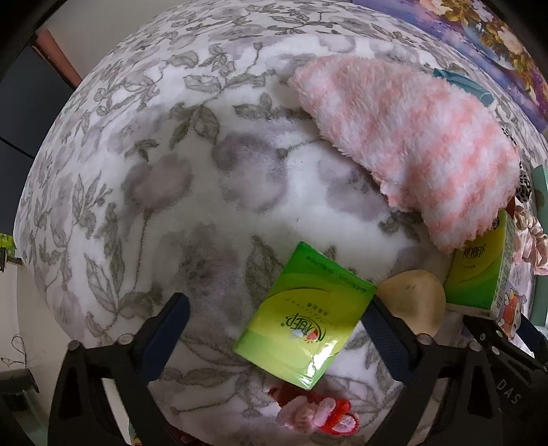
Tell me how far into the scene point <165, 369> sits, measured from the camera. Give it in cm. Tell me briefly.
The distance from the camera to point <165, 369> is 11.1 cm.
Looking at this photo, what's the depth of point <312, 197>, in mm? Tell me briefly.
Point <312, 197> appears at a camera distance of 125 mm.
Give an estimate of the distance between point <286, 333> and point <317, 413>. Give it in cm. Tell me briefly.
As the crow flies, point <286, 333> to point <317, 413> is 4.7 cm.
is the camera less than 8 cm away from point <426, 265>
Nope
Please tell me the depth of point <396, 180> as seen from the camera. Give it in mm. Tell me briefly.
The depth of point <396, 180> is 102 mm.
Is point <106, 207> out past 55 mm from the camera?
Yep
